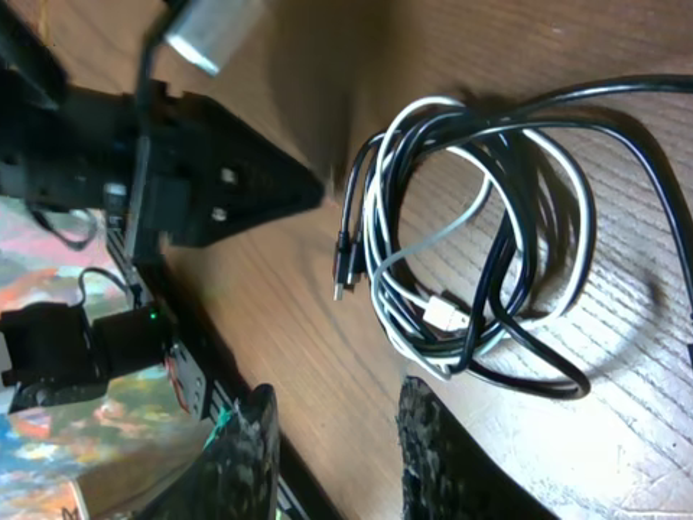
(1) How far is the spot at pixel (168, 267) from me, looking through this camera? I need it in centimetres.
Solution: 50.7
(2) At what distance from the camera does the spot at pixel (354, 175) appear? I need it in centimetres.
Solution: 25.7
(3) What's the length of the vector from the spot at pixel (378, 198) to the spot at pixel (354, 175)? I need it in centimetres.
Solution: 3.0
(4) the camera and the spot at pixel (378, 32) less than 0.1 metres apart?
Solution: No
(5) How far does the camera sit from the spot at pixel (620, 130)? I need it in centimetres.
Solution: 16.1
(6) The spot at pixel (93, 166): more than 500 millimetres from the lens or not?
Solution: No
